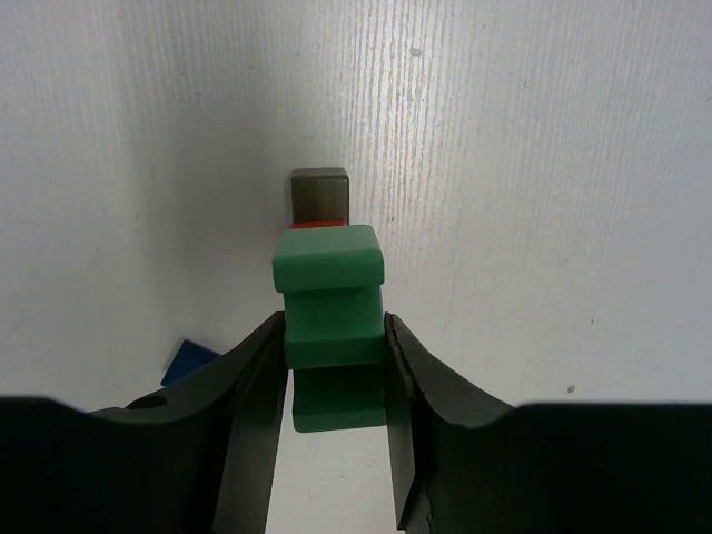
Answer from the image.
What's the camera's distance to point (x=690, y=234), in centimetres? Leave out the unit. 27.7
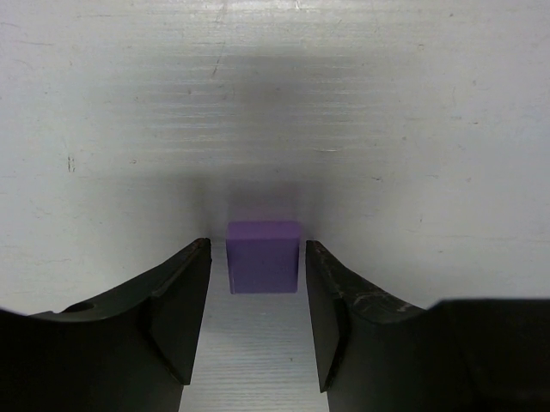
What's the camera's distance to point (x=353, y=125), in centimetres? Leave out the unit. 12.9
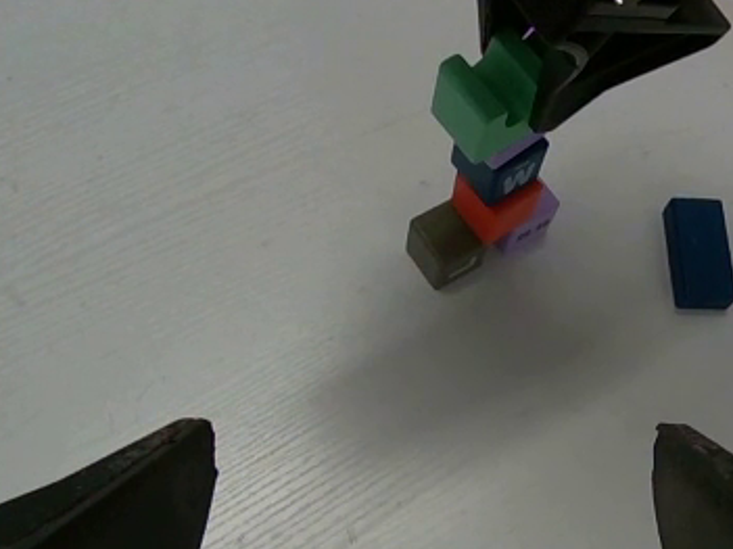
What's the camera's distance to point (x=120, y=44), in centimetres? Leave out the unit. 47.5
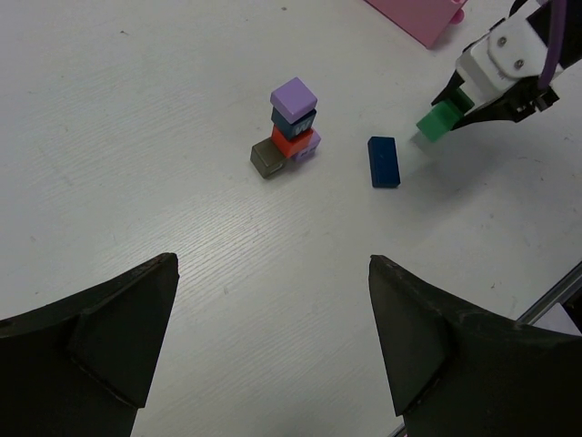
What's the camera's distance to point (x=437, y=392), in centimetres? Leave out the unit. 8.2
